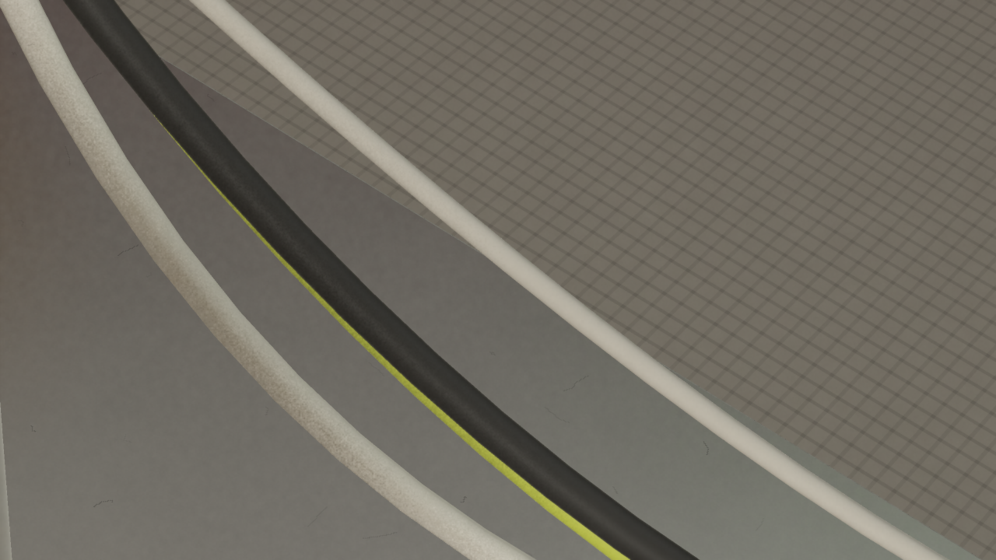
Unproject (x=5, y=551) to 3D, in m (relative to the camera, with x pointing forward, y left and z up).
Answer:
(0.731, 0.123, -0.068)

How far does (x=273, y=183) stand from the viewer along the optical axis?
1.01 meters

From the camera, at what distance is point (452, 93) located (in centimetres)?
218.7

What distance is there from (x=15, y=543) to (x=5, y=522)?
17.4 cm

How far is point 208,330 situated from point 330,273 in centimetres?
37.0

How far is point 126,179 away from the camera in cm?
60.6

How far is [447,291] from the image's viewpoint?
97.9cm

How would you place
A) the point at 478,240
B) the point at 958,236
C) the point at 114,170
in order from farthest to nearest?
the point at 958,236
the point at 114,170
the point at 478,240

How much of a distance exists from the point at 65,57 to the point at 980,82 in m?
1.71

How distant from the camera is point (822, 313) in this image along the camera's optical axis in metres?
2.06

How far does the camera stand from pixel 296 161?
39.96 inches

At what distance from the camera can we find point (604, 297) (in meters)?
2.06

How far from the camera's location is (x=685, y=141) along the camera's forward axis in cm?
217.1

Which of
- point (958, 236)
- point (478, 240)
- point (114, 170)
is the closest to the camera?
point (478, 240)

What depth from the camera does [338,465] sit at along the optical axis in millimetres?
925

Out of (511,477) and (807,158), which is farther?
(807,158)

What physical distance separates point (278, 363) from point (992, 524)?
1380mm

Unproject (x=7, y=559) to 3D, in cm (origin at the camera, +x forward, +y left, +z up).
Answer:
(73.4, 12.3, -7.0)

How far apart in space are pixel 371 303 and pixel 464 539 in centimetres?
6.4

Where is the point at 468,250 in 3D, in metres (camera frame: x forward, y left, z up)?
(0.992, 0.010, 0.010)
